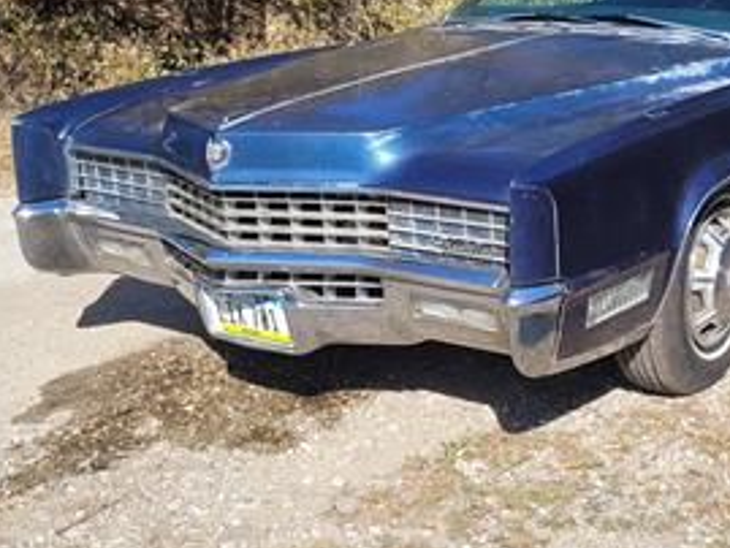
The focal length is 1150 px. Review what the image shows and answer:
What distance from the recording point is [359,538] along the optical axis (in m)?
3.15

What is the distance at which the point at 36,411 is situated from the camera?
4065mm

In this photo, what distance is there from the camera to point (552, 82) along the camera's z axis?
3.66m

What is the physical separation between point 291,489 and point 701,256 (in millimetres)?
1462

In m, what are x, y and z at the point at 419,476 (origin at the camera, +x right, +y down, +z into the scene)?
(0.17, 0.58, 3.43)

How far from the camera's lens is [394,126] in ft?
10.8

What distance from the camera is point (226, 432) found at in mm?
3769

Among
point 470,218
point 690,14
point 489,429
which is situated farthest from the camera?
point 690,14

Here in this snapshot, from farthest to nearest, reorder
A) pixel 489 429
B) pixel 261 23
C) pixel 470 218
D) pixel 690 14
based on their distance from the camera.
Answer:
pixel 261 23 > pixel 690 14 > pixel 489 429 > pixel 470 218

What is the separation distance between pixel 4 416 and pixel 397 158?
1.71 meters

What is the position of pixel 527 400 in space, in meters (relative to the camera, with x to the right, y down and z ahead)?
(0.54, 0.41, 3.82)

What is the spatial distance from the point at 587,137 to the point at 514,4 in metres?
1.89

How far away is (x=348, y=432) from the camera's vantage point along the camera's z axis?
12.2 ft

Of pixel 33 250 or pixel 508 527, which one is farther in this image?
pixel 33 250

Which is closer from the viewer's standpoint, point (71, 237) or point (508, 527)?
point (508, 527)

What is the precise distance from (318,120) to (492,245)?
2.37ft

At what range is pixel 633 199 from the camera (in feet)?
10.3

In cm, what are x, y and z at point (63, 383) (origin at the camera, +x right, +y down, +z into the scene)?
(-102, 37, 425)

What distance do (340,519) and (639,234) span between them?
1.13 m

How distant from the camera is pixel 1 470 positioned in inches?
145

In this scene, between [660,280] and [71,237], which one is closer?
[660,280]

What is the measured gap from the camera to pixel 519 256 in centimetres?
295

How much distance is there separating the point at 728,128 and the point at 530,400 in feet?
3.60
